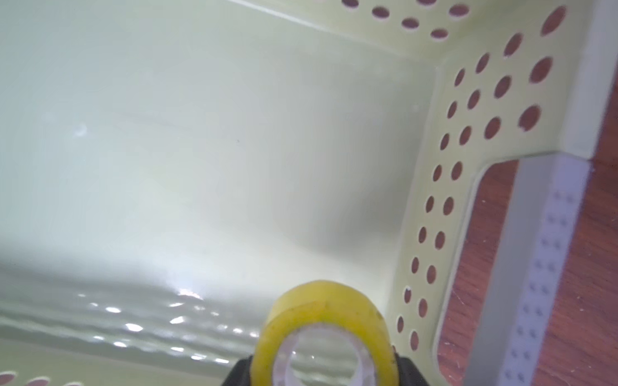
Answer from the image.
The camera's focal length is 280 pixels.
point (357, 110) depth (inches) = 6.4
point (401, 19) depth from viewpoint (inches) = 5.6
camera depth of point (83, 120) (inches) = 5.8
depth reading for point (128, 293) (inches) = 5.9
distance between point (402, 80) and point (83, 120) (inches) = 6.8
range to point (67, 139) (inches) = 5.8
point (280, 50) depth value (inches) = 6.3
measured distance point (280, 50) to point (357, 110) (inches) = 2.0
